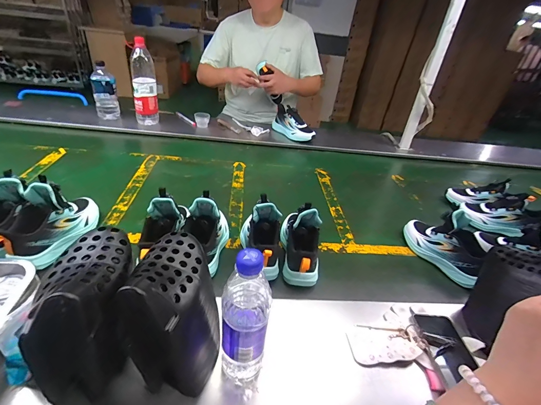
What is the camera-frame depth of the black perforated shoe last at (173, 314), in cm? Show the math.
Edge pixels: (163, 236), (196, 397)
Physical size across the view ≈ 23.0 cm
Size in pixels = √((196 − 163)² + (397 − 236)²) = 164 px
Focal length ≈ 290 px
Distance = focal length × physical size ÷ size in pixels = 290 × 23.0 ÷ 164 = 40.7 cm
